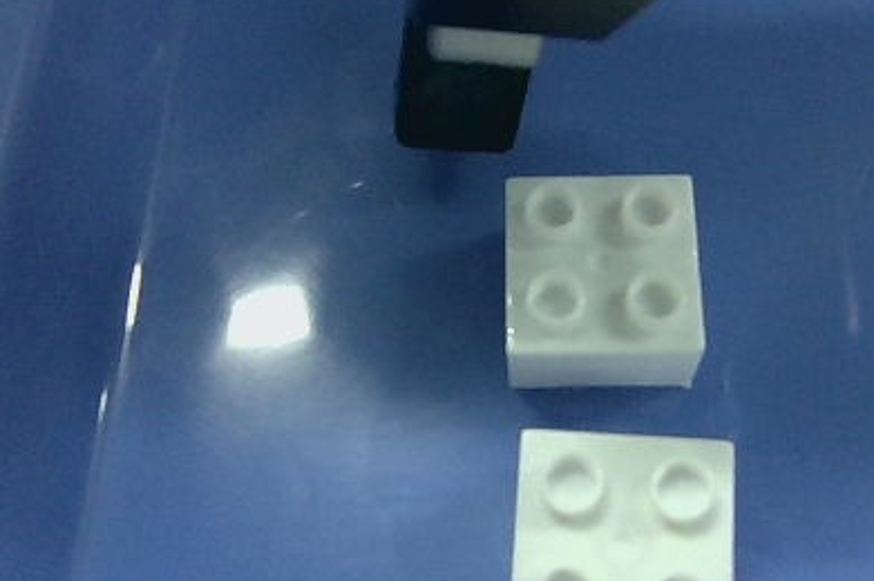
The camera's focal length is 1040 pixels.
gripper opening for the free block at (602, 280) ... 1.2 inches.
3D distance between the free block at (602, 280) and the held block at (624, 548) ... 1.7 inches.
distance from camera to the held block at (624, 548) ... 5.8 inches.
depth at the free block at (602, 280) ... 6.6 inches.
